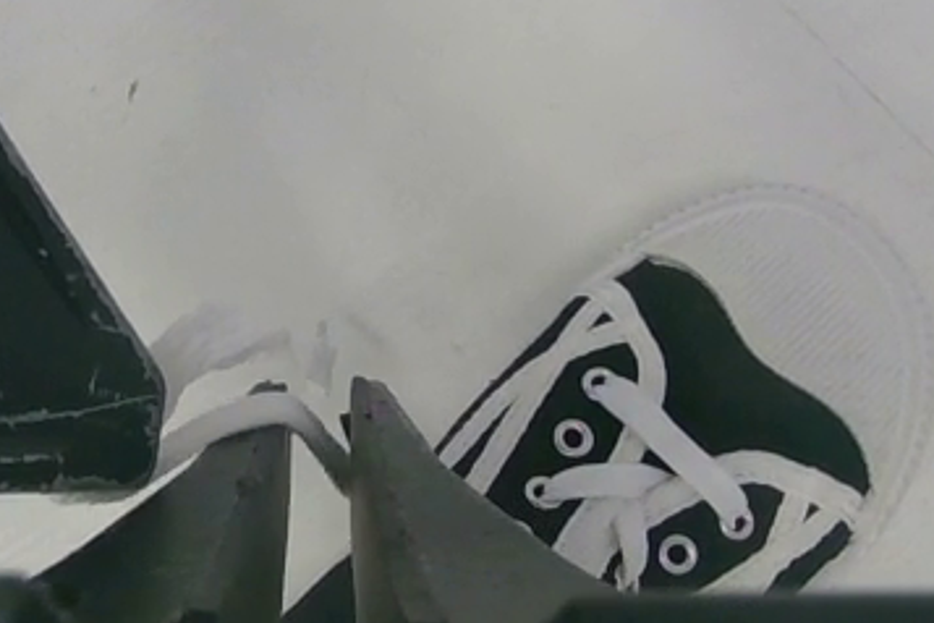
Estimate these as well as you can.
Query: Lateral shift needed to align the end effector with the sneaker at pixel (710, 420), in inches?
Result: 3.5in right.
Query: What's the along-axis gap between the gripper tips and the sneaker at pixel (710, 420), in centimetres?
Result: About 4.5cm.
